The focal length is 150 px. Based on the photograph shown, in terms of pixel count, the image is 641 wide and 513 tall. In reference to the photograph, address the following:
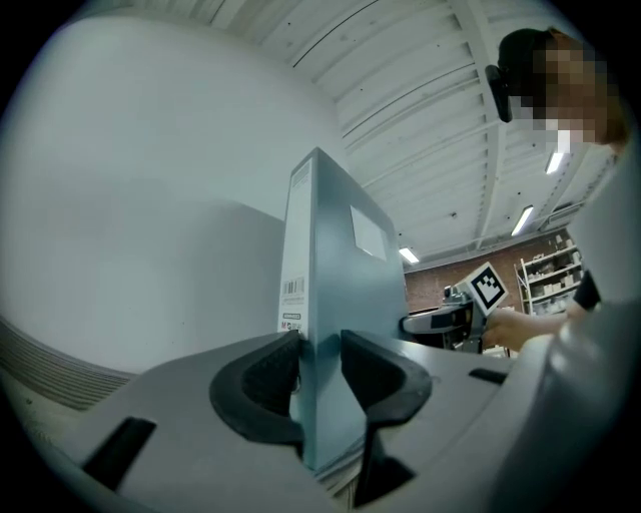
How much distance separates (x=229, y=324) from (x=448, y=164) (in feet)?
7.878

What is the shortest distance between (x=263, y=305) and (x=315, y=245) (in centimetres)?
15.1

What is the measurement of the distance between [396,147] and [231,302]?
1.916 meters

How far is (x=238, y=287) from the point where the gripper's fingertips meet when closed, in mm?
146

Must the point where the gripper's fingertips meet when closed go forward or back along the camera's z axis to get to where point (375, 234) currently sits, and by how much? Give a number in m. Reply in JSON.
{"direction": "forward", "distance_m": 0.059}

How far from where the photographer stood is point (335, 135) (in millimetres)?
623

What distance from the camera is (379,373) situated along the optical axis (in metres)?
0.061

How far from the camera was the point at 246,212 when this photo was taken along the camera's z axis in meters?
0.224

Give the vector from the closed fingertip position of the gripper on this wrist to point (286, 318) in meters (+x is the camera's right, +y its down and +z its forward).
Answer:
(-0.034, -0.006, 0.001)

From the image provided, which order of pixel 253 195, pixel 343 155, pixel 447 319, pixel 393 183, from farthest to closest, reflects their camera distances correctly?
pixel 393 183
pixel 343 155
pixel 253 195
pixel 447 319

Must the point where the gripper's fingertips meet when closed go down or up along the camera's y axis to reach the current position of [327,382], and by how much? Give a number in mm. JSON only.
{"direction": "down", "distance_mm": 40}

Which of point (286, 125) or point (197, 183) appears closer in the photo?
point (197, 183)

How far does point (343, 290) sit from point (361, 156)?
1831 millimetres

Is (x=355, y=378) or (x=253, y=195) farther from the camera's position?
(x=253, y=195)

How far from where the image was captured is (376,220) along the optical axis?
0.182 metres

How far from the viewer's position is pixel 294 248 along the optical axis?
4.79 inches

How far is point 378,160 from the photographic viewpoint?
1507 millimetres

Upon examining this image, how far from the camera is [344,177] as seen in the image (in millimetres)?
153

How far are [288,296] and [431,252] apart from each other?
478.3 cm

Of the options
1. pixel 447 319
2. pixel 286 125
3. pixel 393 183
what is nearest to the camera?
pixel 447 319

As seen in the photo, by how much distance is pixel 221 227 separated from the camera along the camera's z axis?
0.190 m

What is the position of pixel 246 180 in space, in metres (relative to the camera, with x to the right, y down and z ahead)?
(-0.131, -0.134, 0.236)

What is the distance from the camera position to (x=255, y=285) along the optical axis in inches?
8.26

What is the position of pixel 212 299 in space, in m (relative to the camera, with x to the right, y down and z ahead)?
(-0.135, 0.053, 0.161)

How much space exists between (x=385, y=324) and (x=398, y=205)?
2.534m

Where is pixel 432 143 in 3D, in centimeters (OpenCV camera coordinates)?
(119.2, -121.6, 117.8)

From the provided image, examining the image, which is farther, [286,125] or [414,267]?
[414,267]
